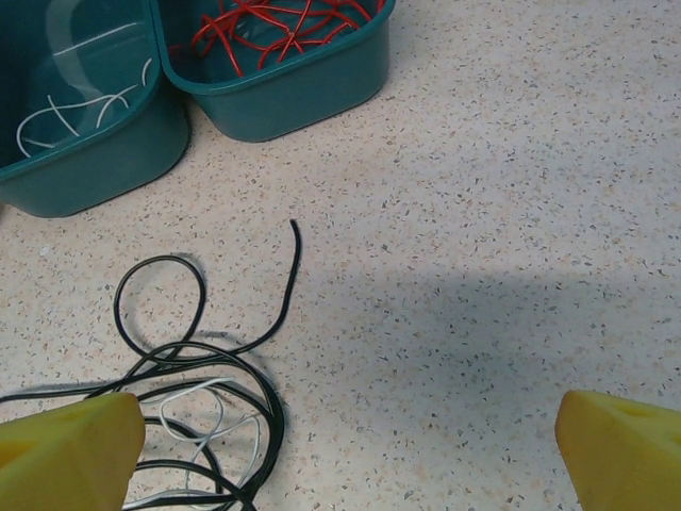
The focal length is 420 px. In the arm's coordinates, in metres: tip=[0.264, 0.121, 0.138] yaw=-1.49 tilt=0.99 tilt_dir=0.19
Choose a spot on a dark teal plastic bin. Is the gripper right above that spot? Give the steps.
Dark teal plastic bin: at (334, 77)
Spot straight below the gripper: (394, 458)
Error right in the picture: about -0.019 m
Error up in the picture: about 0.225 m
Picture right, in the arm's axes = (cos(yaw), sin(yaw)) = (cos(-1.49), sin(-1.49)) = (0.081, -0.997)
Picture up, in the arm's axes = (-sin(yaw), cos(yaw)) = (0.997, 0.081)
Move = error right * picture right + error up * picture up = -0.019 * (0.081, -0.997) + 0.225 * (0.997, 0.081) = (0.223, 0.037) m
New position = tip + move = (0.264, 0.121) + (0.223, 0.037) = (0.487, 0.158) m
Length of the move = sqrt(0.223^2 + 0.037^2) = 0.226 m
Lined up (within 0.02 m)? 0.226 >= 0.02, so no
